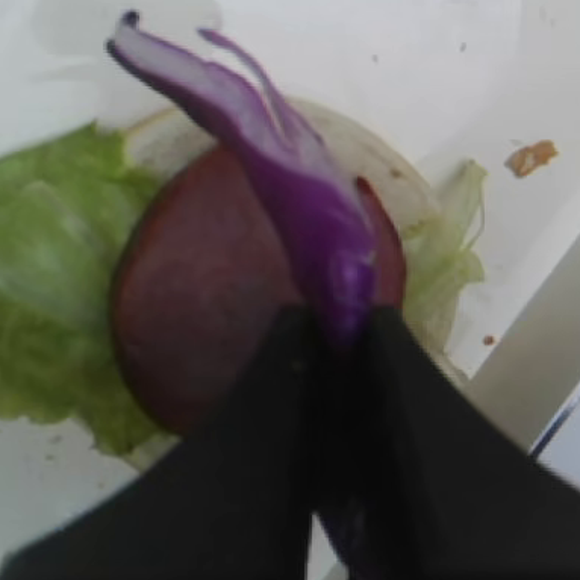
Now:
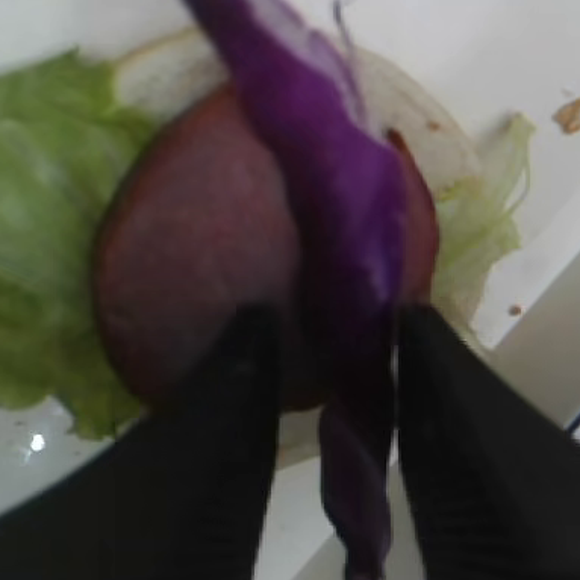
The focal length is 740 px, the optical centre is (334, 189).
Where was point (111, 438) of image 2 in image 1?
[128, 455]
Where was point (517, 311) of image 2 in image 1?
[491, 340]
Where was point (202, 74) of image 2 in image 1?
[196, 138]
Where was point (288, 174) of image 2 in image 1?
[272, 217]
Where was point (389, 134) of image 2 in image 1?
[358, 181]
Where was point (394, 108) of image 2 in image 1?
[361, 160]
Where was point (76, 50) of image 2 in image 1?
[94, 123]
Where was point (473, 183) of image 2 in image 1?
[436, 222]
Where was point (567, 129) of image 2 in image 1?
[518, 173]
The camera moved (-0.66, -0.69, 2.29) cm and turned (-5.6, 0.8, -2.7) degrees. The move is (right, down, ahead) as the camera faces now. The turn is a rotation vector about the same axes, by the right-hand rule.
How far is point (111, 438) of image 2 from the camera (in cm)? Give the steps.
Match in image 1: (128, 455)
Lens distortion: small
With the camera's turn undone = (128, 455) rotated by (5.6, -0.8, 2.7) degrees = (113, 367)
Shift in y = 367 - 438 = -71 px
Pixels from centre = 367 - 189 = 178 px
Depth = (focal length * move down - pixels from centre * move ahead) / shift = (740 * (-0.69) - 178 * 2.29) / (-71) = (-510.6 - 407.62) / (-71) = -918.22 / (-71) = 12.9 cm
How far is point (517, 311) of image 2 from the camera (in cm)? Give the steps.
Match in image 1: (491, 340)
Lens distortion: small
With the camera's turn undone = (491, 340) rotated by (5.6, -0.8, 2.7) degrees = (472, 272)
Shift in x = 472 - 517 = -45 px
Pixels from centre = 472 - 334 = 138 px
Depth = (focal length * move right - pixels from centre * move ahead) / shift = (740 * (-0.66) - 138 * 2.29) / (-45) = (-488.4 - 316.02) / (-45) = -804.42 / (-45) = 17.9 cm
